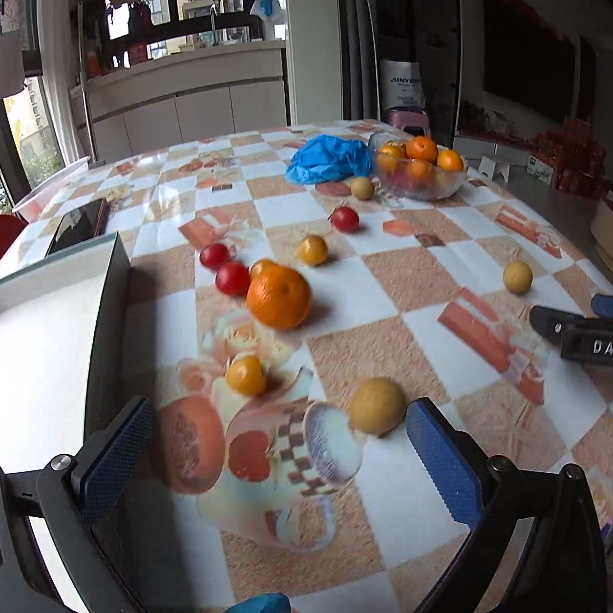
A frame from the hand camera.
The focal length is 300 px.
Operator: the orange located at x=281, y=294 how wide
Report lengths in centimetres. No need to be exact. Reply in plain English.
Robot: The width across the orange located at x=281, y=294 works out to 4 cm.
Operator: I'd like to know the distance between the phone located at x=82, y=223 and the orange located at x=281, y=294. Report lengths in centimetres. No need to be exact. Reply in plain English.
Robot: As the crow flies, the phone located at x=82, y=223 to the orange located at x=281, y=294 is 31 cm.
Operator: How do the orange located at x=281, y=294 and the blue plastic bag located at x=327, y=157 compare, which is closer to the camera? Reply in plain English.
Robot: Weighing the orange located at x=281, y=294 against the blue plastic bag located at x=327, y=157 for camera distance, the nearer is the orange.
